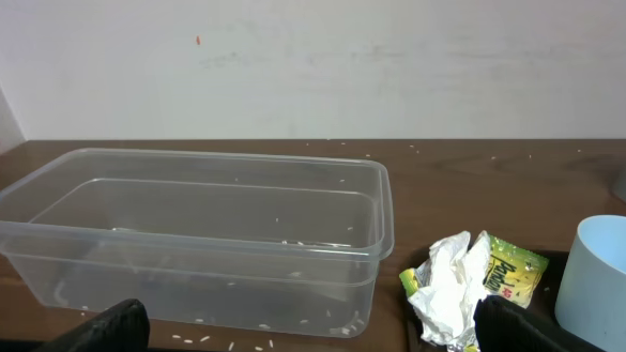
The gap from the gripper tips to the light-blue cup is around 242mm.
